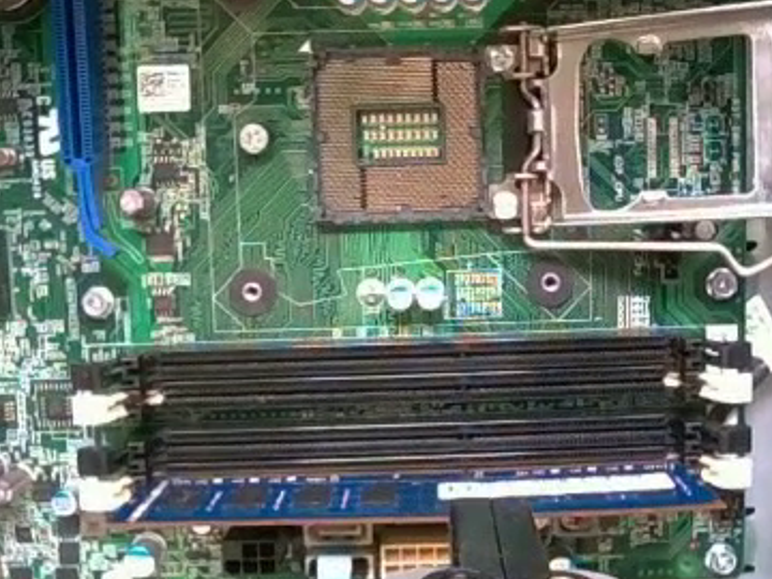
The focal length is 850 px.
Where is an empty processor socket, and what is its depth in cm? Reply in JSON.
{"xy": [391, 136], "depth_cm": 21.0}
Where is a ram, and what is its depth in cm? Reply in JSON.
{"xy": [346, 498], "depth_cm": 19.8}
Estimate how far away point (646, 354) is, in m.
0.212
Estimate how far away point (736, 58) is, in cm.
20.9
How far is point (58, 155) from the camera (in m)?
0.211
